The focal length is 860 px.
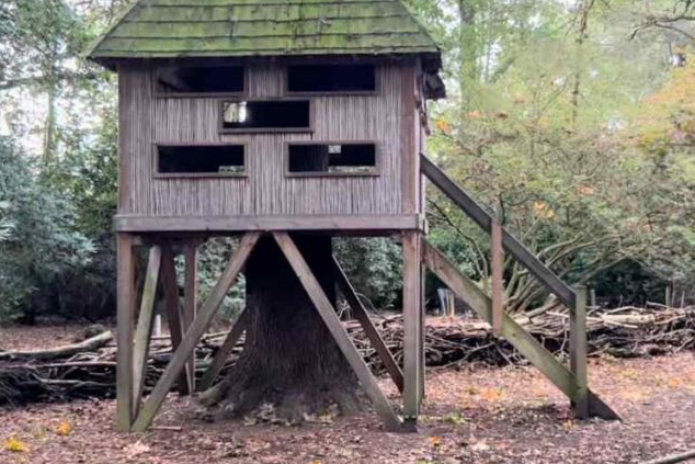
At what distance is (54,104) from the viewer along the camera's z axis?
20763 millimetres

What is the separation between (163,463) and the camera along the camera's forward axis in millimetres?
8225

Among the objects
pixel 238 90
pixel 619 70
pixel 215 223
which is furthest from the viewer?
pixel 619 70

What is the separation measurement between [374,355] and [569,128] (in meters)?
6.58

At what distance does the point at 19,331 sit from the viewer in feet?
58.1

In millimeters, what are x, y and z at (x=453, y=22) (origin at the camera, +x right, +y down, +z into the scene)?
(2942, -5825, 23552)

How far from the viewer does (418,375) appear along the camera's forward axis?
9.77 metres

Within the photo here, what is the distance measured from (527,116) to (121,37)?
32.0 feet

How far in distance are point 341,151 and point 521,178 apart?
5527 mm

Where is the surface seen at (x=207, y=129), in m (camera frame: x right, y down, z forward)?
(-1.52, -1.11, 9.40)

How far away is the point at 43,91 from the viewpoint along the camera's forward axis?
1623cm

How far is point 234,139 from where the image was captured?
936 cm

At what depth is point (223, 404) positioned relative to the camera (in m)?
10.3

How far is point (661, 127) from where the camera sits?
36.3ft

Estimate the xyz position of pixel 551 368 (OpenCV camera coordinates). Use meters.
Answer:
(2.40, 1.59, 10.02)

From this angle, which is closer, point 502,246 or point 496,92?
point 502,246

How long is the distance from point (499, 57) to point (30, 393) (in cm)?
1623

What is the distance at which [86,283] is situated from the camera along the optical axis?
19.4 metres

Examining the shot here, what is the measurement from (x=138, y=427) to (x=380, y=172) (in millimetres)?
3755

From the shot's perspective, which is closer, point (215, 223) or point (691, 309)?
point (215, 223)

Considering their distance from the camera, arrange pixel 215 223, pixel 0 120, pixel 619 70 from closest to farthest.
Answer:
pixel 215 223 → pixel 0 120 → pixel 619 70

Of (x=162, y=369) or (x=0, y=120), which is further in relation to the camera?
(x=0, y=120)

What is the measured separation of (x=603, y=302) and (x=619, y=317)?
521cm
